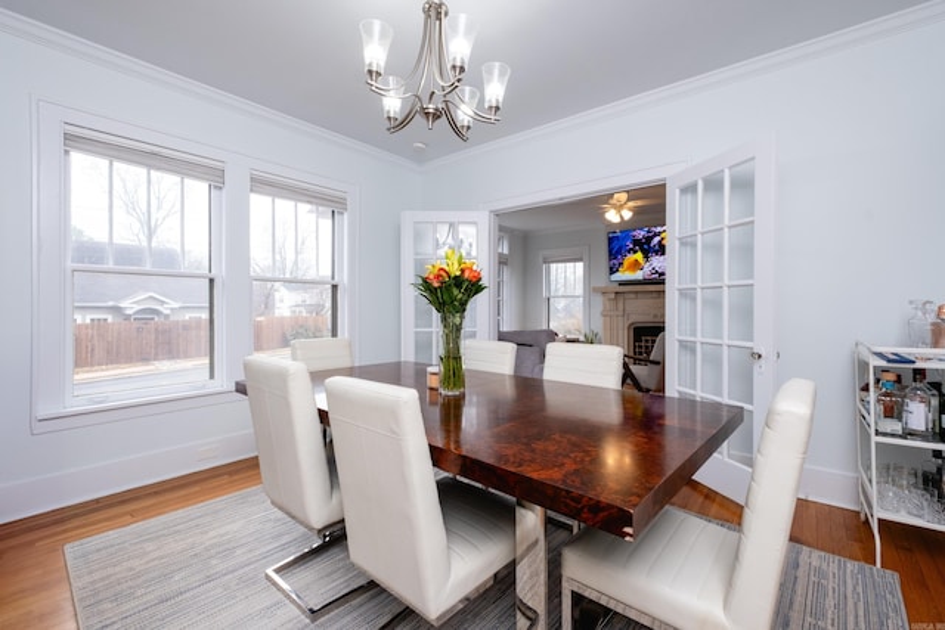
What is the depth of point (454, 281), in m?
1.801
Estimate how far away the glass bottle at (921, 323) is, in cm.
207.0
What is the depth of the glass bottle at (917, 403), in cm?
187.7
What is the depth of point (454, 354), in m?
1.866
